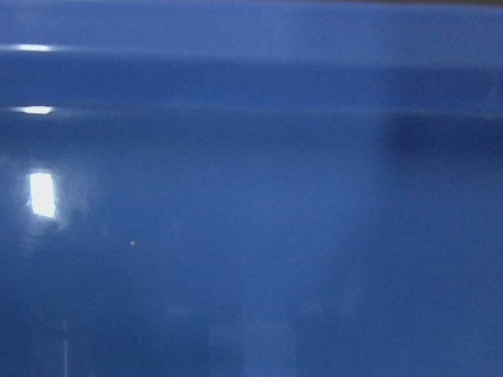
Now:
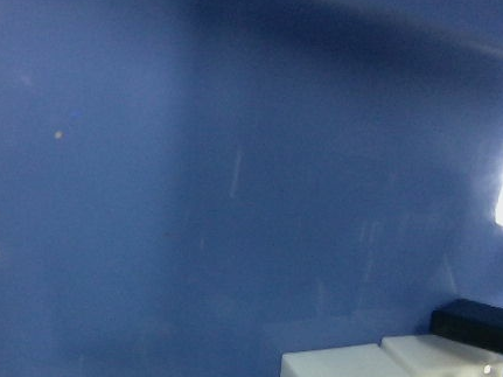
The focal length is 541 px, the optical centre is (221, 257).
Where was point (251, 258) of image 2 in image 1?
[268, 321]
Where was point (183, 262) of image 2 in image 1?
[211, 327]
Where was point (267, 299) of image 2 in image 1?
[290, 355]
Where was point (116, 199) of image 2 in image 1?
[150, 281]
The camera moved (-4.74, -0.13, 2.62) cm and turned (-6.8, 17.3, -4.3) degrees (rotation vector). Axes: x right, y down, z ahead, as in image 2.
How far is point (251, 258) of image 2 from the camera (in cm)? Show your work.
Same point in image 1: (268, 321)
Lens distortion: small
Corrected for the turn = (268, 321) rotated by (6.8, -17.3, 4.3) degrees = (100, 254)
Shift in x = 100 - 251 = -151 px
Pixels from centre = 100 - 221 = -121 px
Depth = (focal length * move right - pixels from centre * move ahead) / shift = (541 * (-4.74) - (-121) * 2.62) / (-151) = (-2564.34 - (-317.02)) / (-151) = -2247.32 / (-151) = 14.9 cm
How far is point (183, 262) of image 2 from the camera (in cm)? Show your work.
Same point in image 1: (211, 327)
Lens distortion: small
Corrected for the turn = (211, 327) rotated by (6.8, -17.3, 4.3) degrees = (39, 257)
Shift in x = 39 - 183 = -144 px
Pixels from centre = 39 - 221 = -182 px
Depth = (focal length * move right - pixels from centre * move ahead) / shift = (541 * (-4.74) - (-182) * 2.62) / (-144) = (-2564.34 - (-476.84)) / (-144) = -2087.5 / (-144) = 14.5 cm
